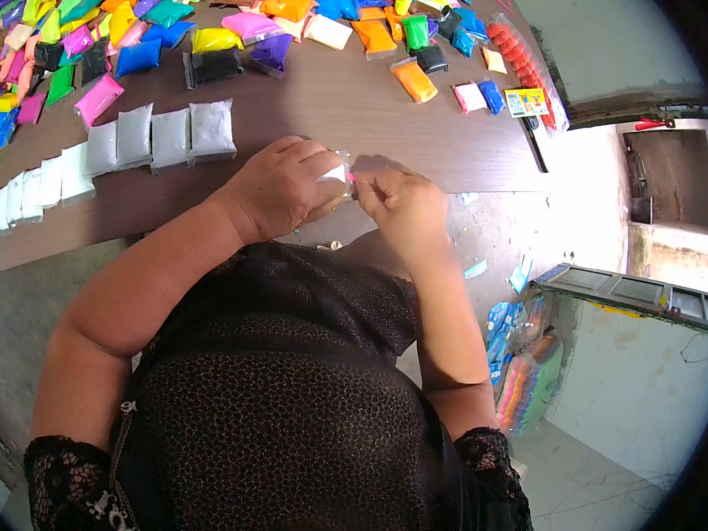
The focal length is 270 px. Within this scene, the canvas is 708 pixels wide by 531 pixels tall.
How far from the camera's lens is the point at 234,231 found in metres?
0.235

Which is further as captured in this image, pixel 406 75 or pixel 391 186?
pixel 406 75

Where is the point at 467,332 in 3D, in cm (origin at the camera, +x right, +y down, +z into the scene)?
(13.5, 7.9, 29.7)

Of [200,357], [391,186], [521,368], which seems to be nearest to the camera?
[200,357]

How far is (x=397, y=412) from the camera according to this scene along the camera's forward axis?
0.203 meters

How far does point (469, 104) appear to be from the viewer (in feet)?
1.162

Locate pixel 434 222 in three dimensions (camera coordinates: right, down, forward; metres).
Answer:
(0.079, -0.042, 0.257)

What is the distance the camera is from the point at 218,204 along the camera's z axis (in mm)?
224

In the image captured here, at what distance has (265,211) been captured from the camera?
9.34 inches

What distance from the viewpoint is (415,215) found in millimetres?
253

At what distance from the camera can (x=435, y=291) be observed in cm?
27.8

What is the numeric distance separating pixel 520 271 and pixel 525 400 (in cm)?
86.6

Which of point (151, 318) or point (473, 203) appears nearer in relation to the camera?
point (151, 318)

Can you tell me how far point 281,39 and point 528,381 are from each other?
6.507 ft

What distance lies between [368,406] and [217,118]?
0.307m

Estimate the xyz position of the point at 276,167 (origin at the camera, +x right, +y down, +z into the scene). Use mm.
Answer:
(-69, -89, 229)

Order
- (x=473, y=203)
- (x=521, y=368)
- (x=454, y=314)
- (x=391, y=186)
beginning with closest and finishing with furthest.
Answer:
1. (x=391, y=186)
2. (x=454, y=314)
3. (x=473, y=203)
4. (x=521, y=368)

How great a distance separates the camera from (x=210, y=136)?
22.8cm

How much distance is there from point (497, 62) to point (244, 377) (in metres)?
0.640

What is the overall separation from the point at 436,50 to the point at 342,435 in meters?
0.498

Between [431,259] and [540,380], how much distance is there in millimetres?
1734

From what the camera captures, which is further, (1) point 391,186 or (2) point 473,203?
(2) point 473,203

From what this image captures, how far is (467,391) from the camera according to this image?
0.923ft
